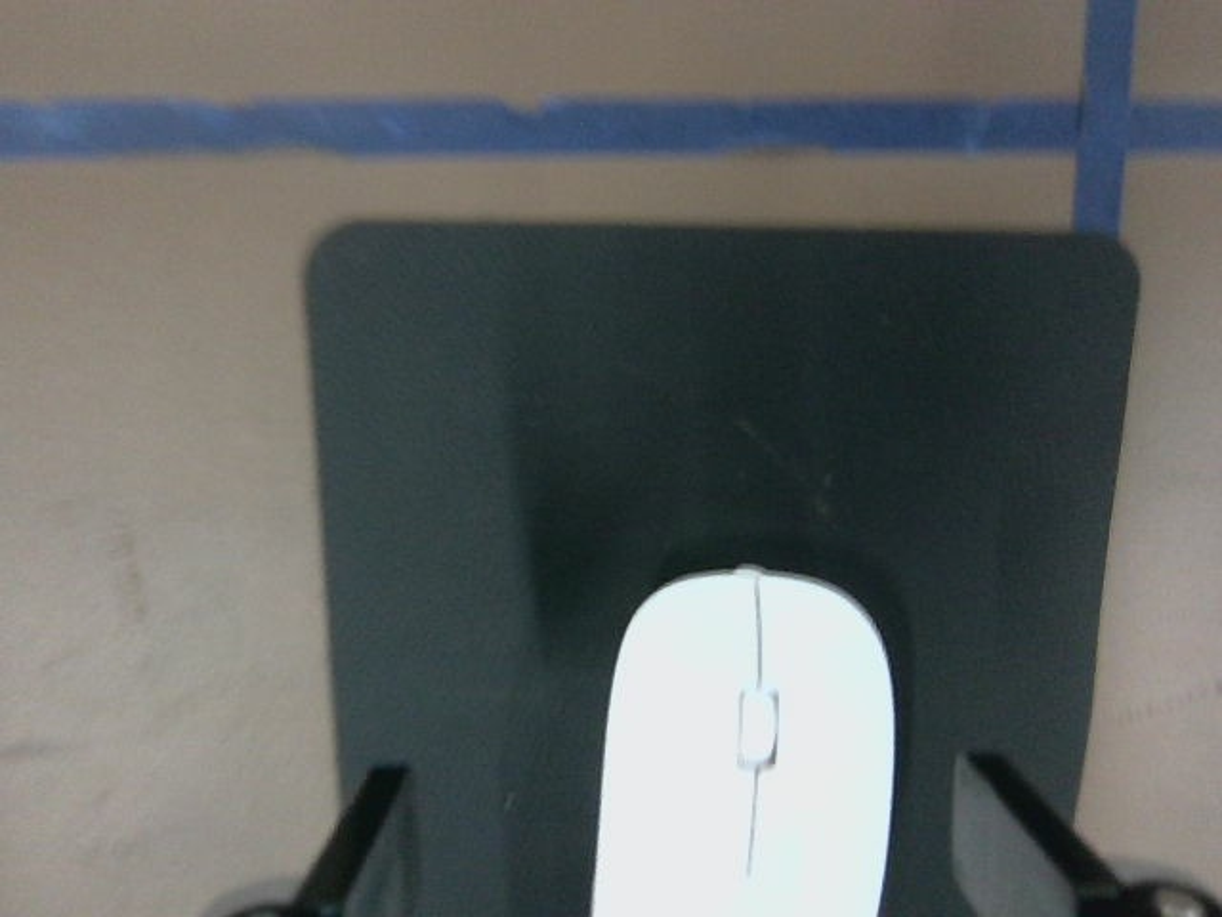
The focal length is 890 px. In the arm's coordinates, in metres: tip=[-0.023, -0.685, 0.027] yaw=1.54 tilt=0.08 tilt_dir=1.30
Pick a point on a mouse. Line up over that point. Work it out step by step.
Mouse: pixel (749, 765)
Going straight down, the gripper lands at: (676, 765)
Error right in the picture ≈ 0.013 m
Error up in the picture ≈ -0.001 m
Picture right, in the arm's axes = (cos(yaw), sin(yaw)) = (cos(1.54), sin(1.54)) = (0.031, 1.000)
Picture up, in the arm's axes = (-sin(yaw), cos(yaw)) = (-1.000, 0.031)
Move = error right × picture right + error up × picture up = 0.013 × (0.031, 1.000) + (-0.001) × (-1.000, 0.031) = (0.001, 0.013) m
Goal = tip + move = (-0.023, -0.685) + (0.001, 0.013) = (-0.022, -0.672) m
Distance to move = √(0.001² + 0.013²) = 0.013 m
Lined up before moving (within 0.02 m)? 0.013 < 0.02, so yes
